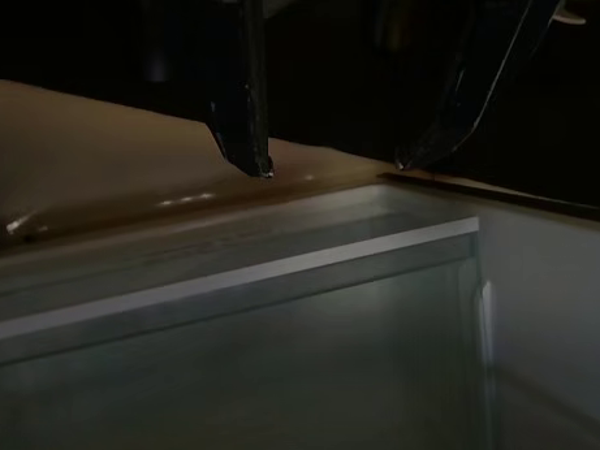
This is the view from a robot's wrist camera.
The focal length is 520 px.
- point (40,211) z distance from camera (centimeters): 61.6
- point (555,373) ↔ point (462,389) distance (centimeters): 11.7
- lens-to-point (555,373) distance (centimeters): 36.8
- point (517,13)/point (462,389) closer to camera: point (517,13)
- depth order point (302,161) vs point (470,351) - farther: point (302,161)
- 3D dist point (238,143) to point (302,161) (centimeters): 58.8
